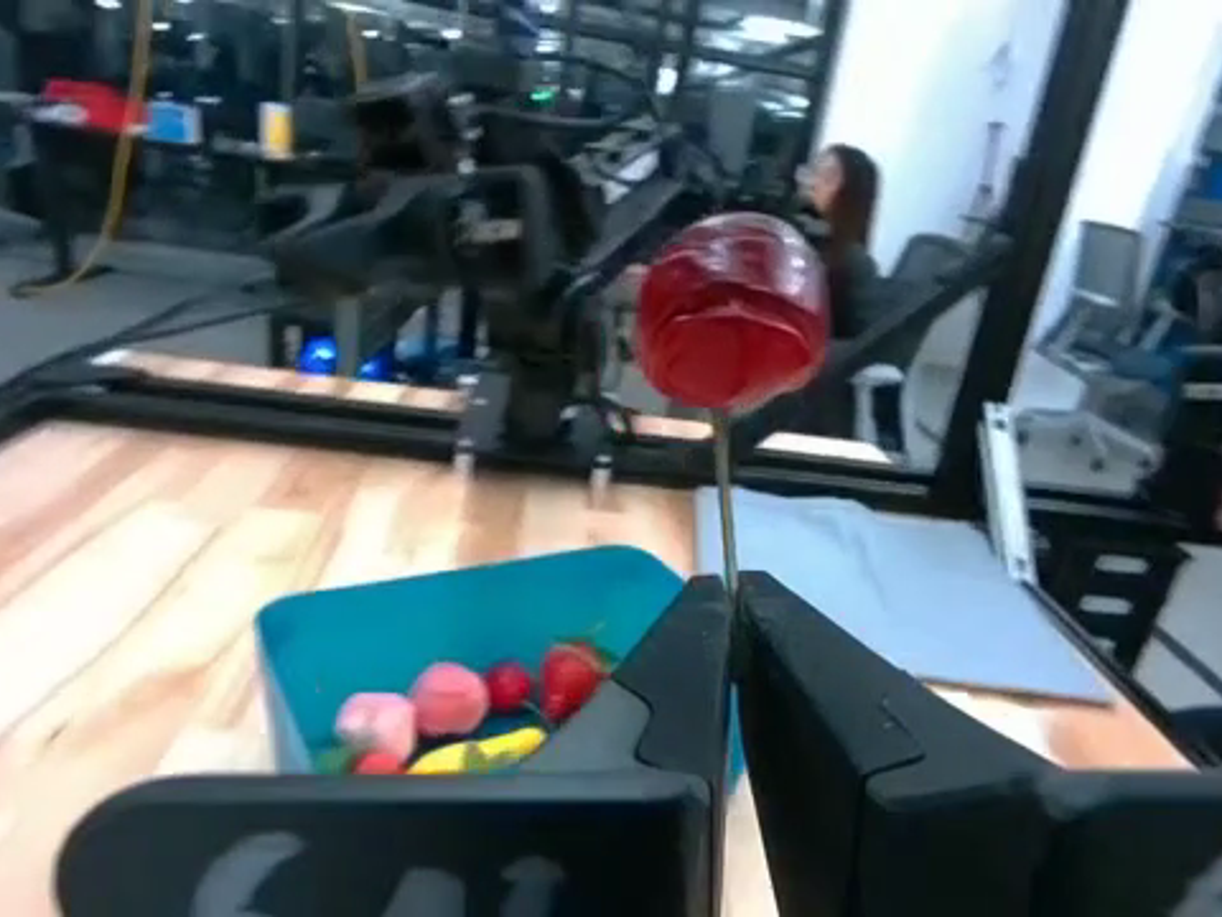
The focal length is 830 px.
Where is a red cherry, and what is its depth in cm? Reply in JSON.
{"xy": [729, 309], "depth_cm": 9.1}
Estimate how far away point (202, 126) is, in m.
3.292
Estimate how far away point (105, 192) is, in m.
3.538
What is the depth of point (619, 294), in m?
0.645
